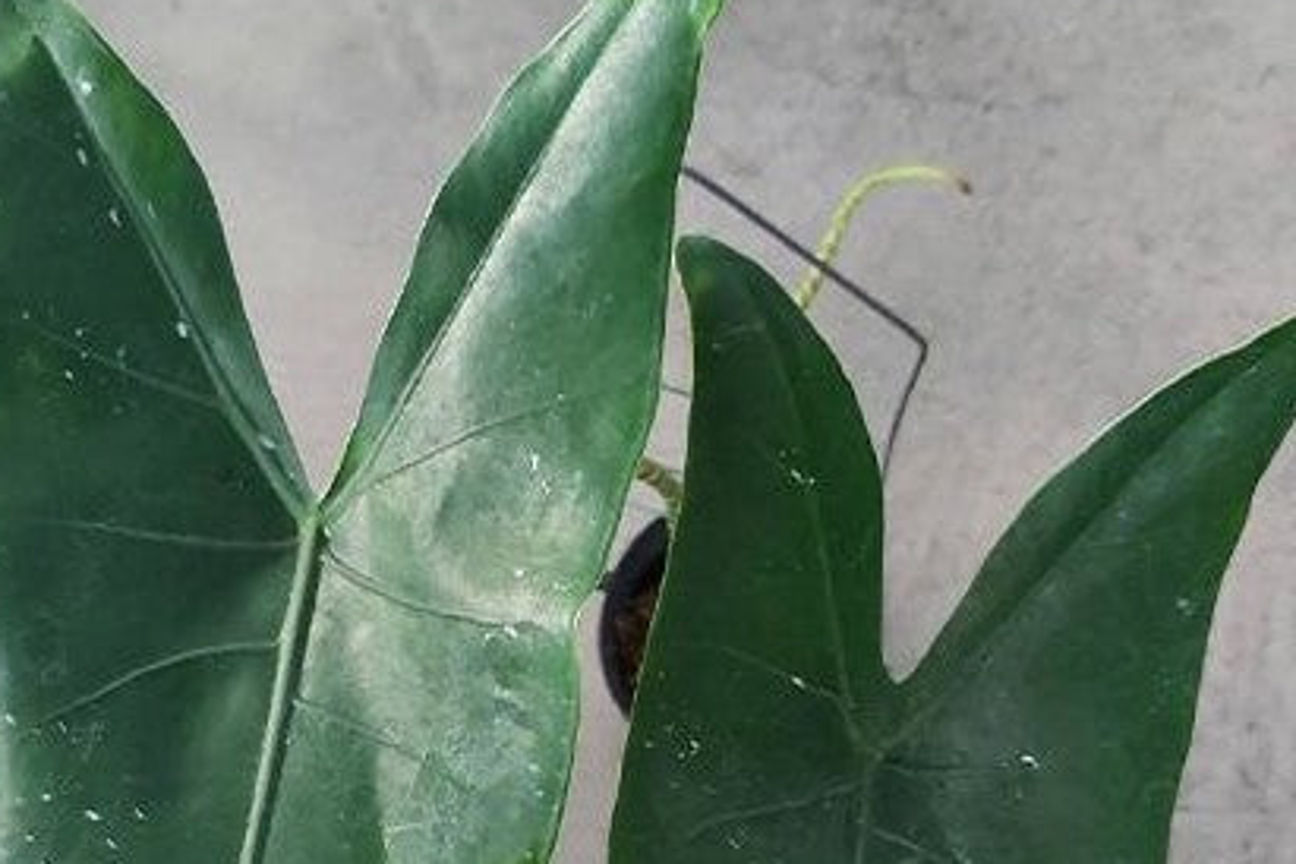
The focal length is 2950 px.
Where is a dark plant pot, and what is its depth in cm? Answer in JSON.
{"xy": [632, 610], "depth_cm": 109.5}
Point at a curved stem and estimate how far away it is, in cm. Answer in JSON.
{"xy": [852, 209], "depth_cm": 90.7}
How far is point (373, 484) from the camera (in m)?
0.705
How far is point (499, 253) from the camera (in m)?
0.686
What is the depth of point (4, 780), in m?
0.691
